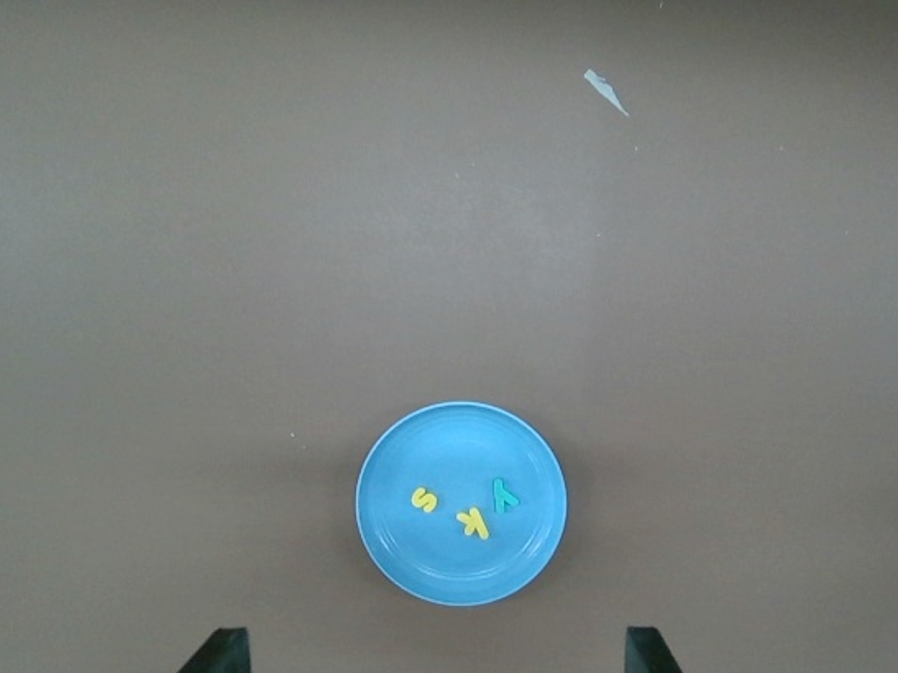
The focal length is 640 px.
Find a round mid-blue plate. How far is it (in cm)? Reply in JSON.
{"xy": [462, 485], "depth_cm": 61.4}
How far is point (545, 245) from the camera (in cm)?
59.1
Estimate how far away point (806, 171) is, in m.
0.58
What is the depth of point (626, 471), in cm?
62.0
